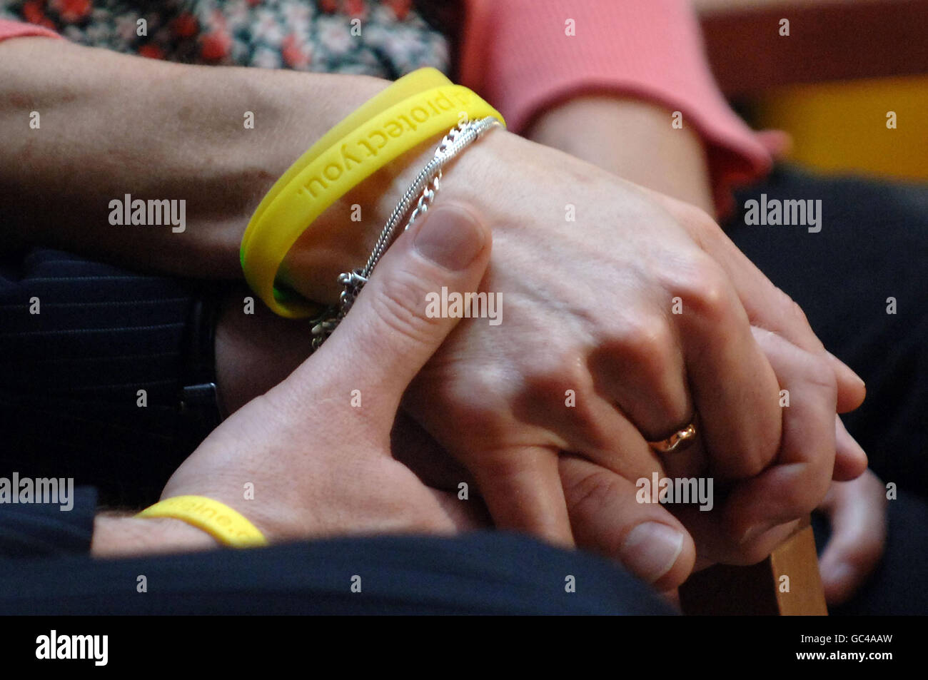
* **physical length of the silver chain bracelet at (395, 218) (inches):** 2.8
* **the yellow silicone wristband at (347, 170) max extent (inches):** 2.6
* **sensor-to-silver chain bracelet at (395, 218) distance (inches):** 11.6
